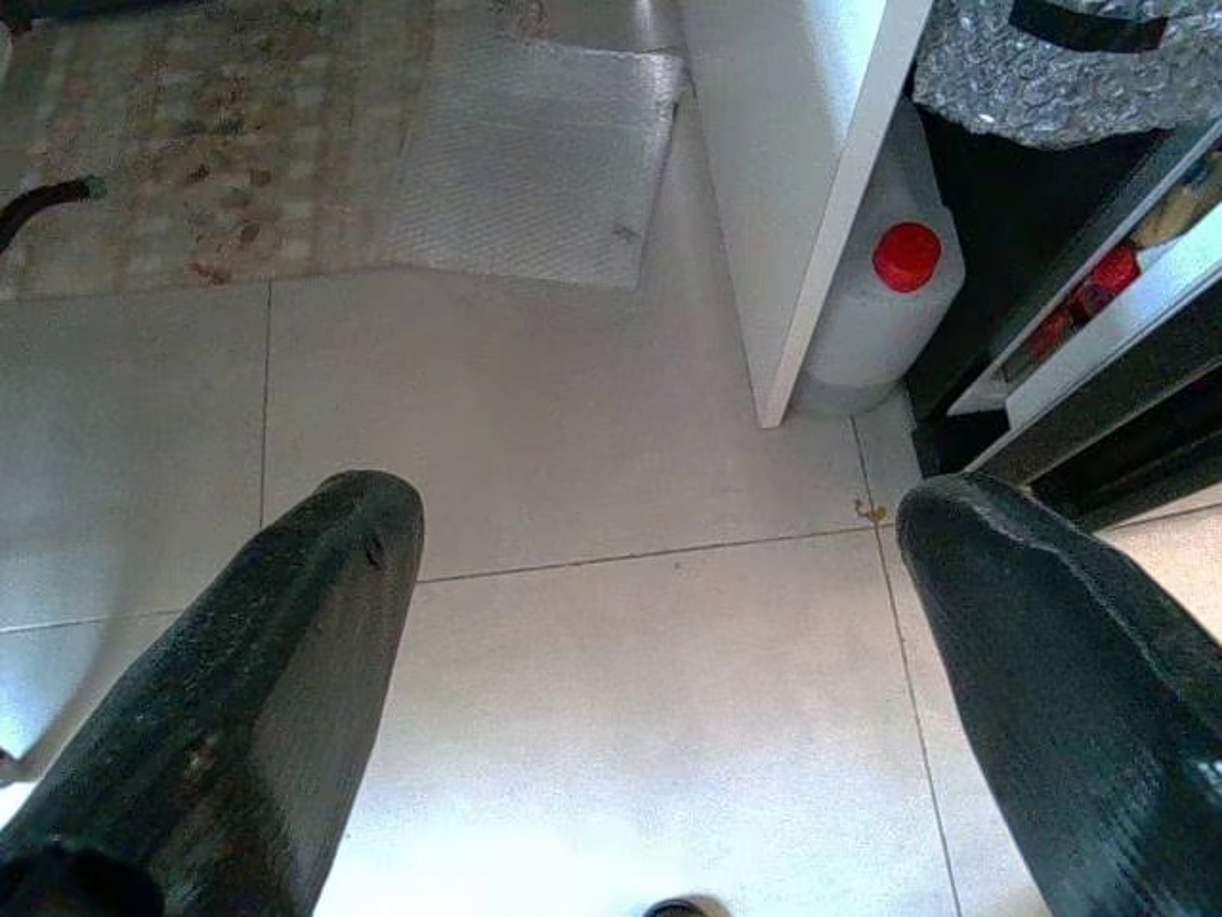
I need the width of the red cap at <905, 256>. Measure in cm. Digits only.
4.1

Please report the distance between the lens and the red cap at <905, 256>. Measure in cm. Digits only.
50.5

